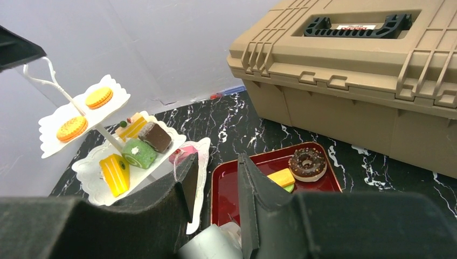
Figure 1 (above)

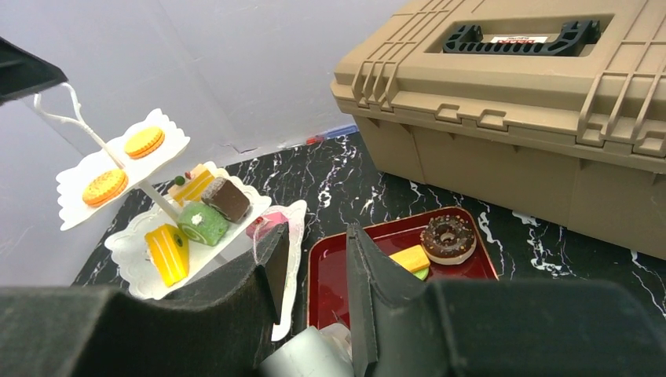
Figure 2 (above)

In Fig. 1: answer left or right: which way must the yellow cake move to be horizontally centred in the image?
right
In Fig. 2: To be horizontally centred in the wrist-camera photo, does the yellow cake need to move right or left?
right
